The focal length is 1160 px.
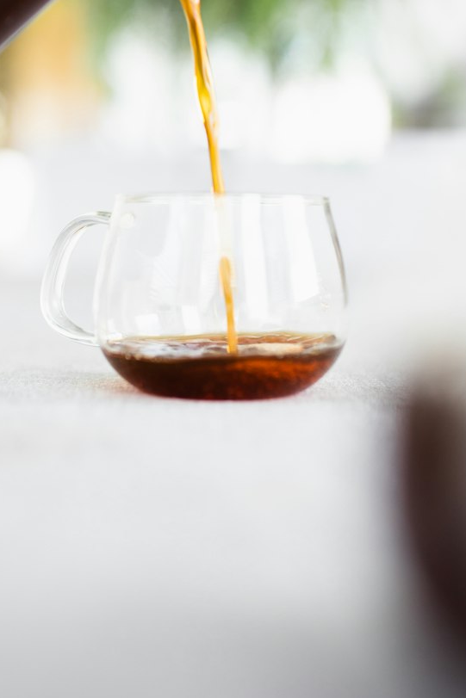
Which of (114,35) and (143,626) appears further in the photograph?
(114,35)

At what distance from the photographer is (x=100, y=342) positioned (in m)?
0.46

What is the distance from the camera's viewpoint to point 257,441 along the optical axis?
0.34m

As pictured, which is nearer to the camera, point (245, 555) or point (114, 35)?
point (245, 555)

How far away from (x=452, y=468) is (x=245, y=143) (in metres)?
2.52

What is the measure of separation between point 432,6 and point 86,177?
4.32 meters

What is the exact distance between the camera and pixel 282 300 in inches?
17.5

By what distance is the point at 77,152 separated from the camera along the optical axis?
202 centimetres

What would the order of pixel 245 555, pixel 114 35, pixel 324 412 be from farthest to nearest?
1. pixel 114 35
2. pixel 324 412
3. pixel 245 555

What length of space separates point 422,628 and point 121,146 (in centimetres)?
239

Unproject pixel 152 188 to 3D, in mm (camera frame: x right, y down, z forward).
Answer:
(-122, -246, 1760)

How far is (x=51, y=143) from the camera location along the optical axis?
2.83 meters

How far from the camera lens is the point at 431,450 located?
347mm

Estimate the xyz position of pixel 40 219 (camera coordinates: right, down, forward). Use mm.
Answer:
(-309, -207, 1842)

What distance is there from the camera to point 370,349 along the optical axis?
586 millimetres

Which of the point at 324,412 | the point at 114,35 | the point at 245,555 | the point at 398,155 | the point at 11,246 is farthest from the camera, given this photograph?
the point at 11,246

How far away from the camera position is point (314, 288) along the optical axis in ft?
1.47

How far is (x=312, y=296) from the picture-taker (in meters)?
0.45

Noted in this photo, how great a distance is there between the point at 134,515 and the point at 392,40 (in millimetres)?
1812

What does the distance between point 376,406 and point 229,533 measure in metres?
0.11

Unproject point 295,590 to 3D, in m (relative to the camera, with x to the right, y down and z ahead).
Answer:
(0.02, 0.06, 0.30)

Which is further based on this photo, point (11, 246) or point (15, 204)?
point (15, 204)
